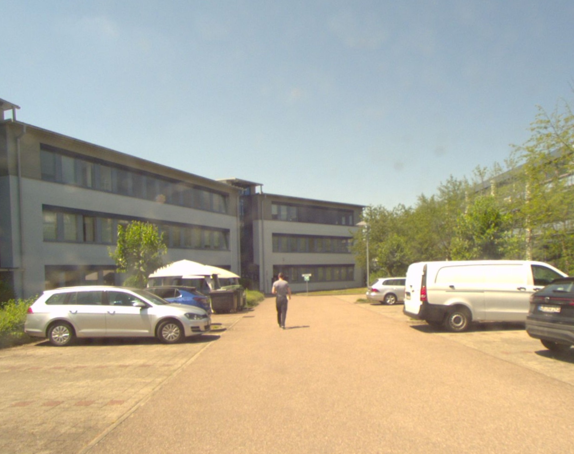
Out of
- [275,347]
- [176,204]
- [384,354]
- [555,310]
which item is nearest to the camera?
[555,310]

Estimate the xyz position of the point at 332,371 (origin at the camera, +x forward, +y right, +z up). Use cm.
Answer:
(710, 81, -254)

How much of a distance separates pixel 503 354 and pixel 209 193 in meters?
30.7

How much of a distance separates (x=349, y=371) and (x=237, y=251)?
3225cm

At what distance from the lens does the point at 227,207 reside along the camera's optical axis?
38.4 metres

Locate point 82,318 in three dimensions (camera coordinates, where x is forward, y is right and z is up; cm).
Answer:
(1030, -496, -224)

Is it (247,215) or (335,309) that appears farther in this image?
(247,215)

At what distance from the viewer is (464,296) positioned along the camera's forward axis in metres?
10.5

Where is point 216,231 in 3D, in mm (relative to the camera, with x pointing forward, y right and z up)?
(36674, -5896, -457)

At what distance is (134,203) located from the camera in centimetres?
2857

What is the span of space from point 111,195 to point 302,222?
72.9 feet

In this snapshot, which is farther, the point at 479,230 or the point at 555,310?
the point at 479,230

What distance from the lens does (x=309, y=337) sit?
38.0 ft

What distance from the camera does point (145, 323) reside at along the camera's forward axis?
10294mm

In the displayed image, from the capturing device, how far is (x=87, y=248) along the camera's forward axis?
25.1m

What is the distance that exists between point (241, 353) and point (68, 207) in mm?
19043

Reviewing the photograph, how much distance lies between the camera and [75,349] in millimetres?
10732

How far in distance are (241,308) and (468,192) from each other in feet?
74.6

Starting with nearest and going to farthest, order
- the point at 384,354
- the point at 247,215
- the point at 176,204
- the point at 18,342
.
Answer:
the point at 384,354 → the point at 18,342 → the point at 176,204 → the point at 247,215

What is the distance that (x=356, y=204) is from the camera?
5032cm

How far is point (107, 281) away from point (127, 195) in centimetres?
631

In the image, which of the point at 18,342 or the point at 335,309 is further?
the point at 335,309

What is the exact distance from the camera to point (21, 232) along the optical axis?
21756 millimetres
